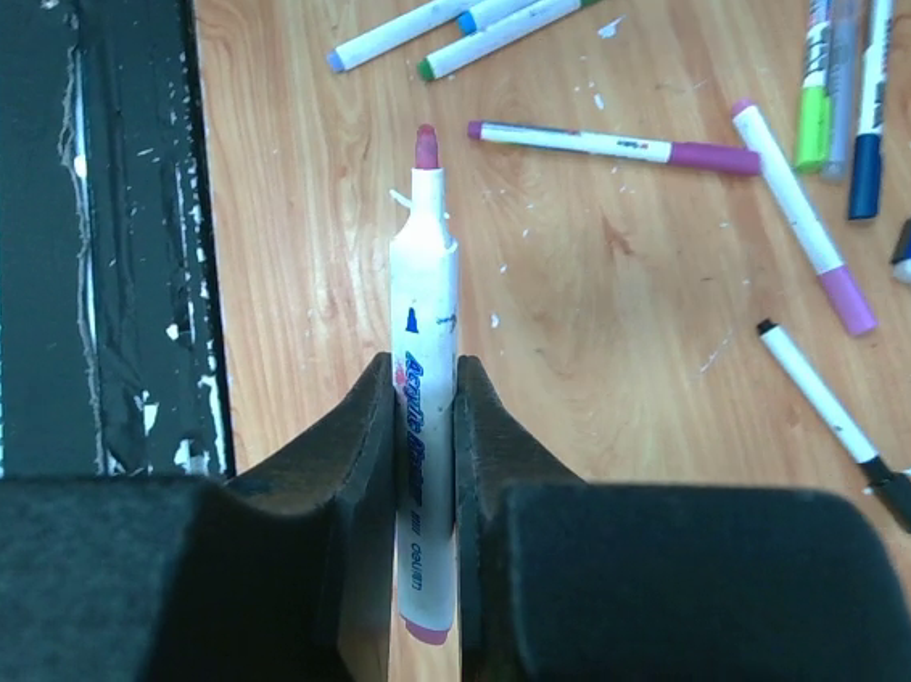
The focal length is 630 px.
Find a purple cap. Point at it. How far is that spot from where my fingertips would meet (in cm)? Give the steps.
Where the fingertips would meet: pixel (429, 374), depth: about 14.9 cm
Purple cap: pixel (839, 283), depth: about 27.9 cm
Ahead = object depth - fingertip depth = 27.9 - 14.9 = 13.0 cm
Right of the fingertips: about 17.8 cm
Down from the fingertips: about -2.3 cm
Total distance = sqrt(ahead^2 + right^2 + down^2) = sqrt(13.0^2 + 17.8^2 + (-2.3)^2) = 22.2 cm
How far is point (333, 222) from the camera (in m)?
0.33
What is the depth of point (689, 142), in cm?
31.1
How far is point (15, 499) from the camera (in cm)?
3.3
